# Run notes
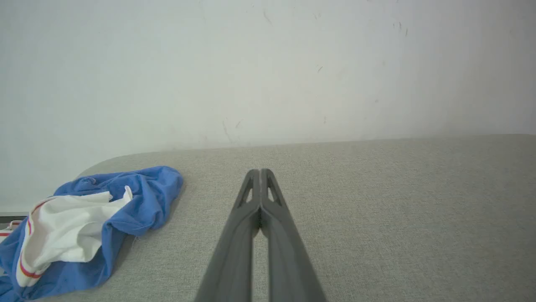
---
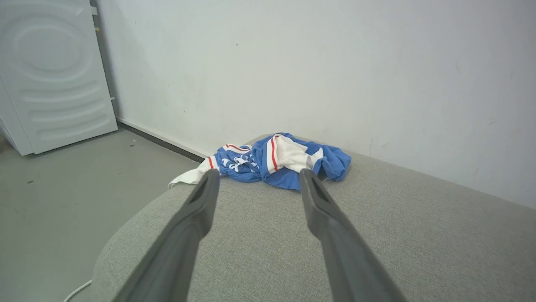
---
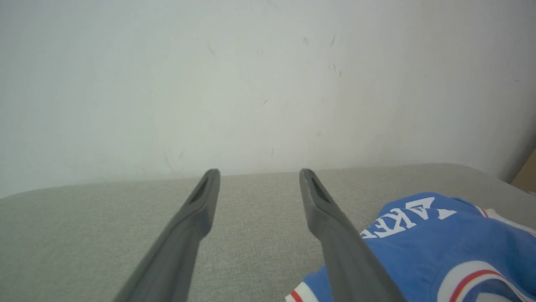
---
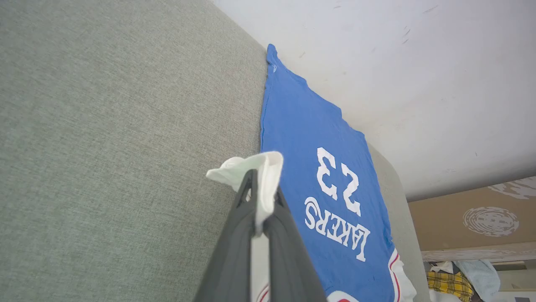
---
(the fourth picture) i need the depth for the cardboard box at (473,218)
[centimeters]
88.1 cm.
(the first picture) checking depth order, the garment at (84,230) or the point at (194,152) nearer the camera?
The garment at (84,230).
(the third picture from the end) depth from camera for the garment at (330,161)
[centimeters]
38.5 cm.
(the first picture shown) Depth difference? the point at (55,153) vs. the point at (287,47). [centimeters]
14.3 cm.
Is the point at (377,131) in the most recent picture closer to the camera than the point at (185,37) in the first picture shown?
No.
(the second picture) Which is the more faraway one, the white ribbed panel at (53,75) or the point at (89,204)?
The white ribbed panel at (53,75).
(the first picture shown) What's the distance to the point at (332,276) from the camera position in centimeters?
20.3 cm.
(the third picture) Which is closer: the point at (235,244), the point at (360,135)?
The point at (235,244).
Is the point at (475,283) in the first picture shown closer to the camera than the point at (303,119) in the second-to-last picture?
Yes.
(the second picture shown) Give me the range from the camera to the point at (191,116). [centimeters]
102.7 cm.
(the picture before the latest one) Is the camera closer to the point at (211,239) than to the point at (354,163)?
Yes.
